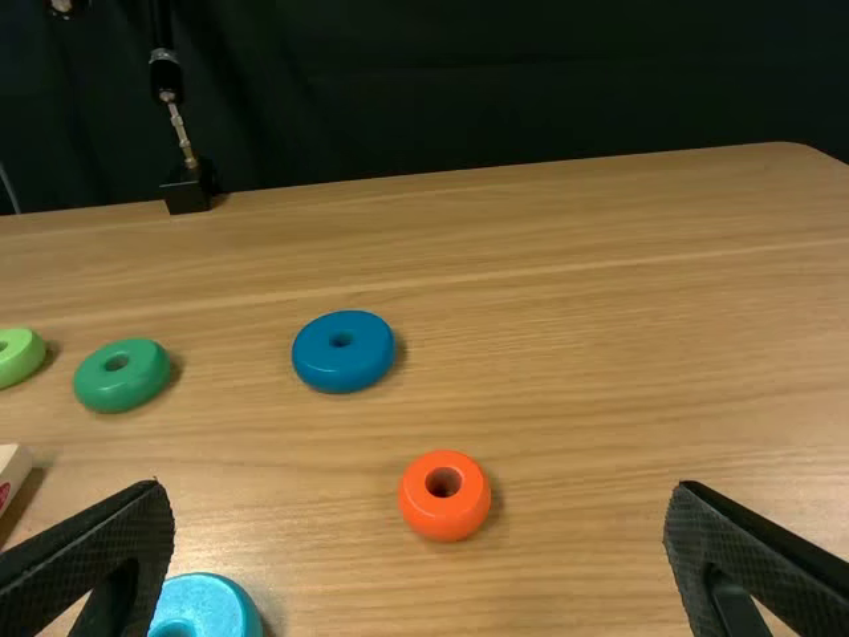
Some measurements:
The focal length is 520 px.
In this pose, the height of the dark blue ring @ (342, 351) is 2 cm.
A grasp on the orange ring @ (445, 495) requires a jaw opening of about 4 cm.
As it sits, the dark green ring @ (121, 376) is 2 cm tall.
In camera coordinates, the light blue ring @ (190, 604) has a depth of 20 cm.
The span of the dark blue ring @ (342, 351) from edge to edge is 7 cm.
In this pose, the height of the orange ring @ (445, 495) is 2 cm.
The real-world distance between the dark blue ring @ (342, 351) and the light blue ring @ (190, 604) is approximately 16 cm.
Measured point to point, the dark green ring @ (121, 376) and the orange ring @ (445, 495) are 22 cm apart.
